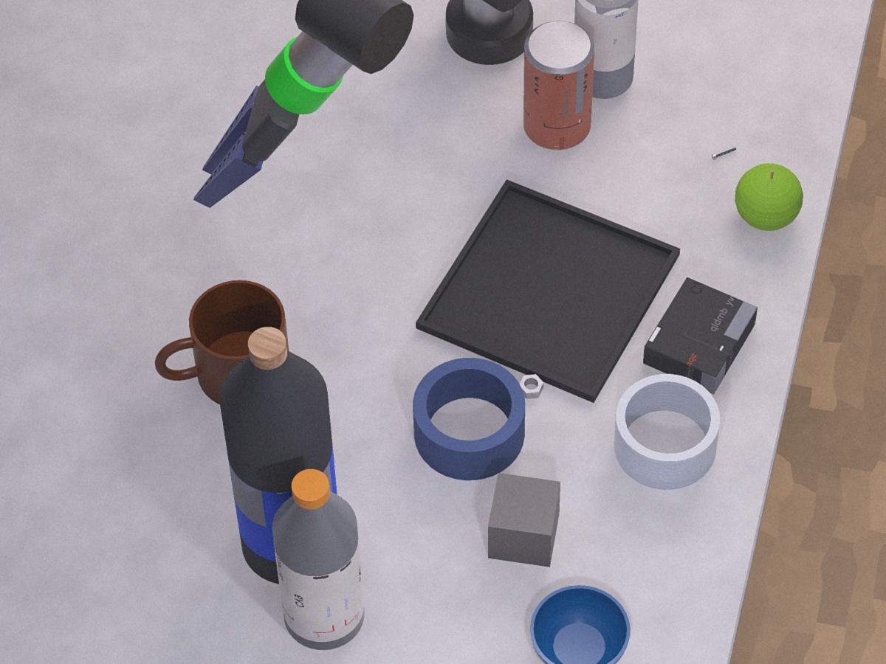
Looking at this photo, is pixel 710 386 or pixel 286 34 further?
pixel 286 34

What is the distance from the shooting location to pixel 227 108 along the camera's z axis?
2691 mm

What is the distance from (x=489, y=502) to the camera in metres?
2.431

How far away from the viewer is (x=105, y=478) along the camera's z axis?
2451mm

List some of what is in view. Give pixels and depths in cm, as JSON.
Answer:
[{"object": "can", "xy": [558, 85], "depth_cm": 256.9}]

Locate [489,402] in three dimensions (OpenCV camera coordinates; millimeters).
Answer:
(43, 64, 2491)

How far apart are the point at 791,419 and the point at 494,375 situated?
84.4cm

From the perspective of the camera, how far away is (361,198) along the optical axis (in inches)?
103.38

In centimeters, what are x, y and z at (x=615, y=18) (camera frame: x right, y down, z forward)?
(16.3, -29.6, 258.6)

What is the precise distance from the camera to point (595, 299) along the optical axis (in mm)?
2550

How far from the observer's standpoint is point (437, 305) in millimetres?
2550

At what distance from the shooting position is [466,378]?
246.8 centimetres

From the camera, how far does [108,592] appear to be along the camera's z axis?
2385 millimetres

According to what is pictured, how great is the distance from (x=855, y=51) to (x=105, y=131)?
746 millimetres

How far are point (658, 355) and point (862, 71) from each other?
3.710 ft

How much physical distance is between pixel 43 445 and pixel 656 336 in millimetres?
565

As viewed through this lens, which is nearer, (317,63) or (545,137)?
(317,63)

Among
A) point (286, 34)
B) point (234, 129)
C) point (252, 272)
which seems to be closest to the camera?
point (234, 129)
